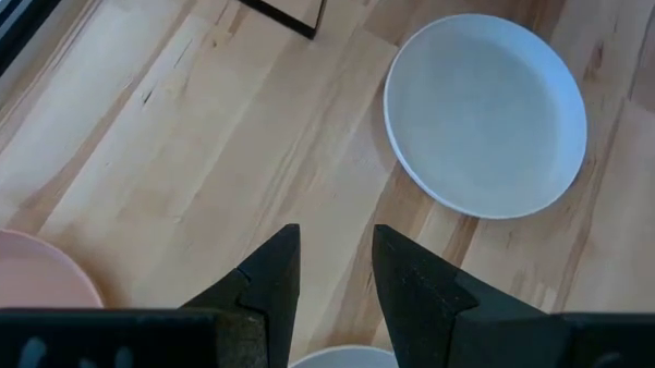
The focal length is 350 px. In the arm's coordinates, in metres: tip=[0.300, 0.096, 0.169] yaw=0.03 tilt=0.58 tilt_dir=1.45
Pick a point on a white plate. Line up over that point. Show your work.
White plate: at (484, 106)
Going straight down, the gripper lands at: (300, 253)
Offset right in the picture ≈ 0.172 m
Offset up in the picture ≈ 0.135 m
Picture right, in the arm's axes = (cos(yaw), sin(yaw)) = (cos(0.03), sin(0.03)) = (1.000, 0.030)
Picture up, in the arm's axes = (-sin(yaw), cos(yaw)) = (-0.030, 1.000)
Move = offset right × picture right + offset up × picture up = 0.172 × (1.000, 0.030) + 0.135 × (-0.030, 1.000) = (0.168, 0.140) m
Goal = tip + move = (0.300, 0.096) + (0.168, 0.140) = (0.468, 0.236) m
Length of the move = √(0.168² + 0.140²) = 0.219 m
Lined up before moving (within 0.02 m)? 0.219 ≥ 0.02, so no
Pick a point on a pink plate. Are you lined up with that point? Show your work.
Pink plate: at (16, 272)
Going straight down, the gripper lands at: (300, 253)
Offset right in the picture ≈ -0.211 m
Offset up in the picture ≈ -0.015 m
Picture right, in the arm's axes = (cos(yaw), sin(yaw)) = (cos(0.03), sin(0.03)) = (1.000, 0.030)
Picture up, in the arm's axes = (-sin(yaw), cos(yaw)) = (-0.030, 1.000)
Move = offset right × picture right + offset up × picture up = -0.211 × (1.000, 0.030) + (-0.015) × (-0.030, 1.000) = (-0.211, -0.021) m
Goal = tip + move = (0.300, 0.096) + (-0.211, -0.021) = (0.089, 0.075) m
Length of the move = √((-0.211)² + (-0.021)²) = 0.212 m
Lined up (within 0.02 m)? 0.212 ≥ 0.02, so no
